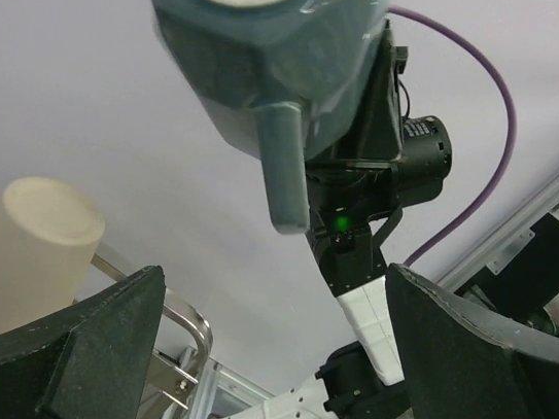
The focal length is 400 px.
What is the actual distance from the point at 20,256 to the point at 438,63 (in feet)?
2.020

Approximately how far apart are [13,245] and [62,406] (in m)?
0.177

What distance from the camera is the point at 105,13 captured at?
0.628 meters

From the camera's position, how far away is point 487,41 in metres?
0.610

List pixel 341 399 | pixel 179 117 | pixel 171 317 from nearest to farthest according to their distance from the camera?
pixel 171 317 < pixel 341 399 < pixel 179 117

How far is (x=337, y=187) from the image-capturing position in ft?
1.021

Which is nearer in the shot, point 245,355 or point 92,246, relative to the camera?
point 92,246

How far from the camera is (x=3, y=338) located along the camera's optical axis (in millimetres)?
80

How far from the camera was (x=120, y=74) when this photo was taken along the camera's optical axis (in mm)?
661

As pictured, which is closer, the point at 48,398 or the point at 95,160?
the point at 48,398

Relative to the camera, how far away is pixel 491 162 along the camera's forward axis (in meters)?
0.676

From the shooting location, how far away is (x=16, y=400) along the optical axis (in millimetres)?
64

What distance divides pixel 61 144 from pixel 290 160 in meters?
0.702

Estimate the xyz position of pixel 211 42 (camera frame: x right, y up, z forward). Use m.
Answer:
(-0.018, 0.043, 0.105)

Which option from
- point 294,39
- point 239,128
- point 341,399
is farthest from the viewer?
point 341,399

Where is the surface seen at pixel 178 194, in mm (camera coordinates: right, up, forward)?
(-185, 28, 734)

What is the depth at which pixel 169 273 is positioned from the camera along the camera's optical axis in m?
0.799

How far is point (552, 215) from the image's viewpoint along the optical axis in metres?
0.743

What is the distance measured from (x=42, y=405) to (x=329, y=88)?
10.7 centimetres

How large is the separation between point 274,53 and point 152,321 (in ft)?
0.308

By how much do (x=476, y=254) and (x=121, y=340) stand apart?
73.9 centimetres

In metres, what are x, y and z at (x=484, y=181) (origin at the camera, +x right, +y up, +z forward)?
(0.348, 0.047, 0.689)

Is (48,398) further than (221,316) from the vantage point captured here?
No
